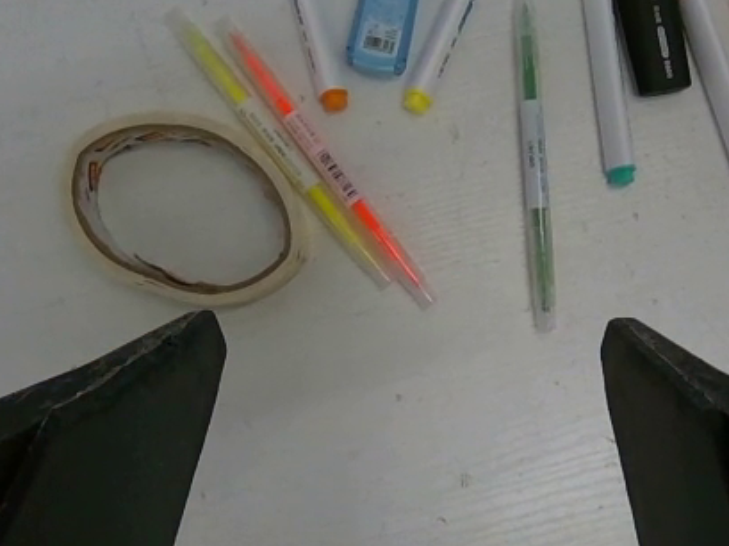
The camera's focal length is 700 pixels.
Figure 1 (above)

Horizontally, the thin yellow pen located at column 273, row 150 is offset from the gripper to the left.
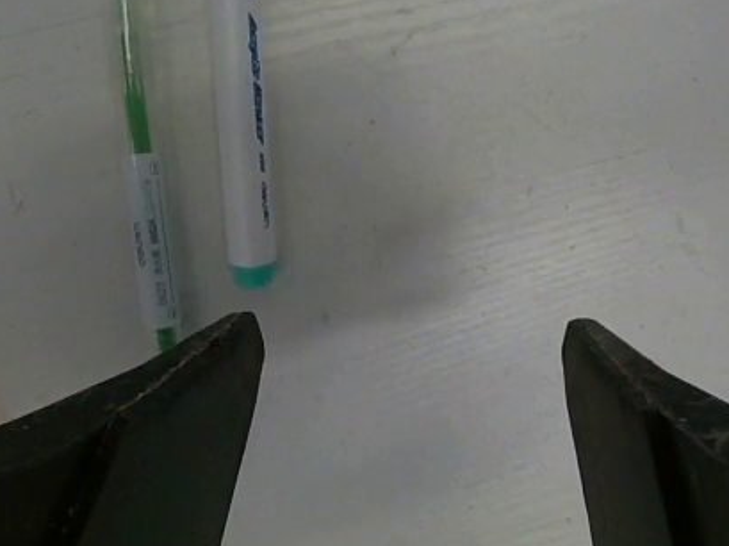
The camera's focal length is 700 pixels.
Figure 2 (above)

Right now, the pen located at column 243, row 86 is 8.6 centimetres from the gripper tips.
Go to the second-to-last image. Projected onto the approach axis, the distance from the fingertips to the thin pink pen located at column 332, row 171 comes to 13.6 centimetres.
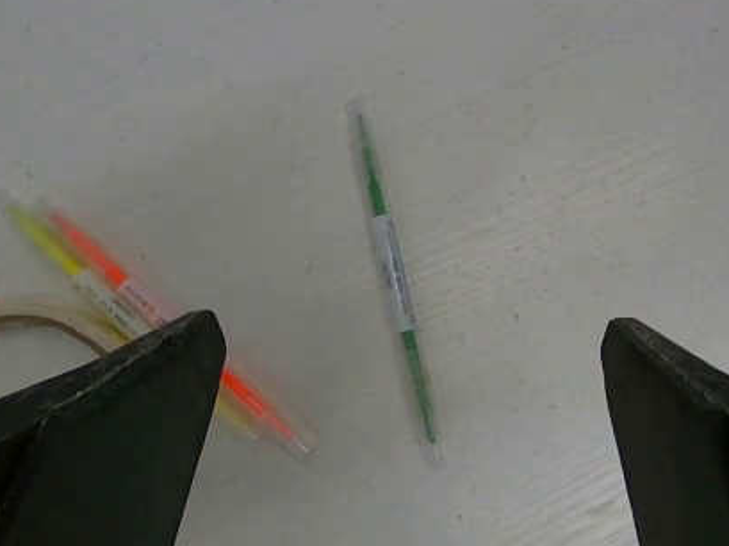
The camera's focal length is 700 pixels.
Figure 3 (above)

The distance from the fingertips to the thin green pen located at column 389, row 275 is 14.0 centimetres.
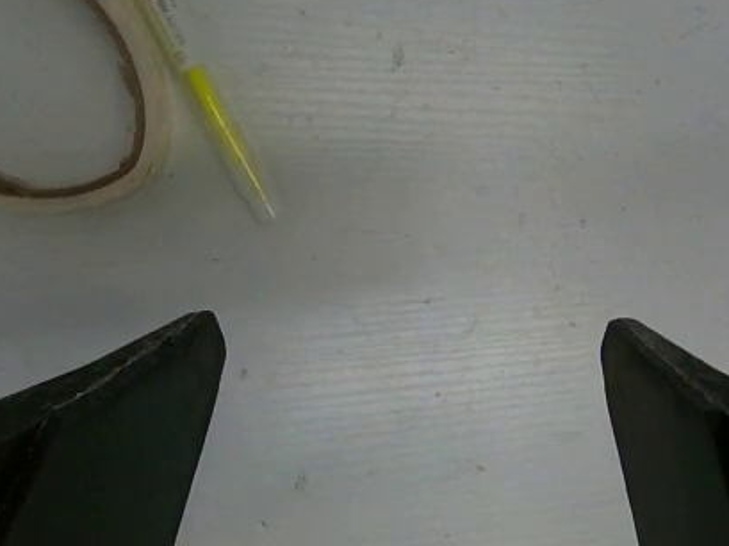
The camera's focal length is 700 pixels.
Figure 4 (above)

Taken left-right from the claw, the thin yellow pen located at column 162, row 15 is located 7.7 centimetres to the left.
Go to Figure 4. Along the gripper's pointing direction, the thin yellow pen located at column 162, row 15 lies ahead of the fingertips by 10.6 centimetres.
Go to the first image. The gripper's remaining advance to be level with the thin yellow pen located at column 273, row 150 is 14.2 centimetres.
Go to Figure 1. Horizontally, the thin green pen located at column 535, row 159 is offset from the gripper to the right.
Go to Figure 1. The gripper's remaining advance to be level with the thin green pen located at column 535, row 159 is 14.4 centimetres.
